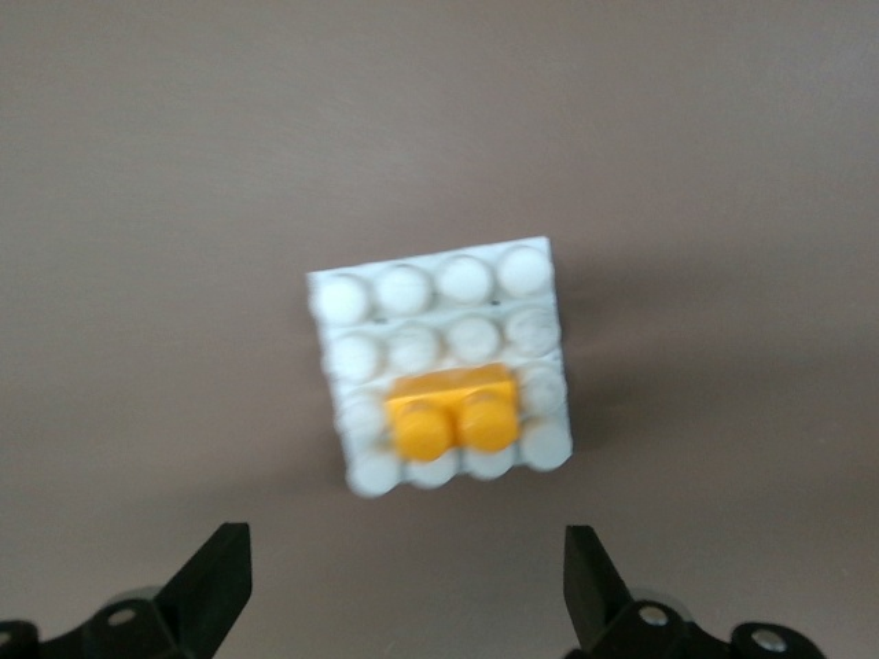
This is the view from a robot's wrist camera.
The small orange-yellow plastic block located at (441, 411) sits 3.7 inches from the gripper's fingertips.
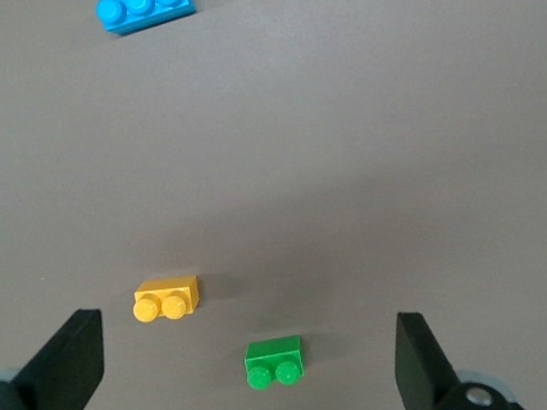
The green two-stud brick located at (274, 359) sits 16.8 inches from the gripper's fingertips.
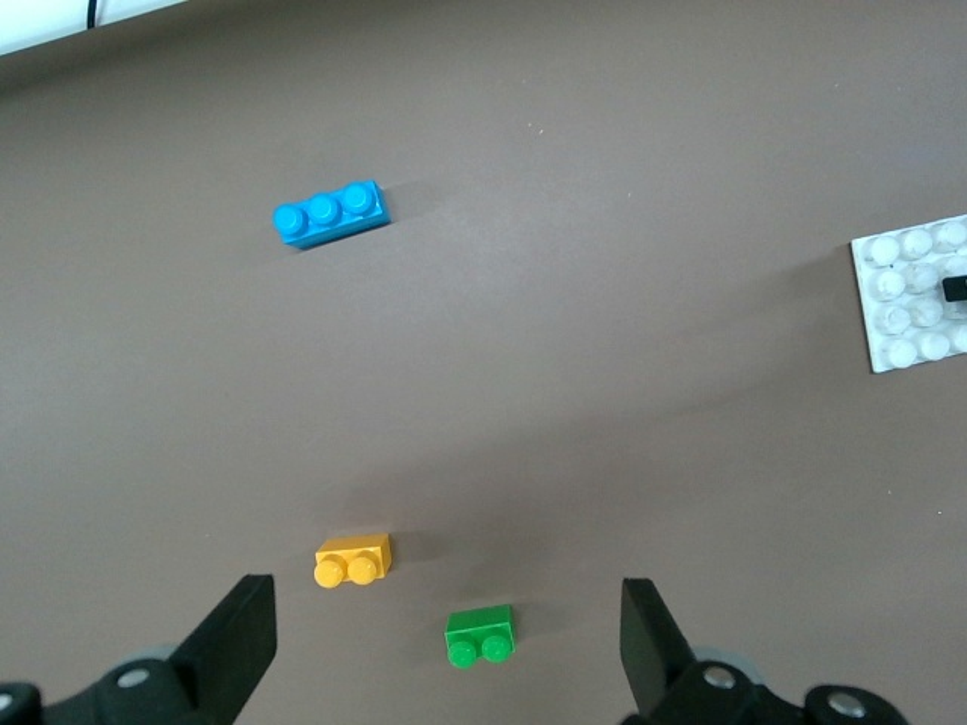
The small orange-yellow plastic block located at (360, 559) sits 15.6 inches from the gripper's fingertips.
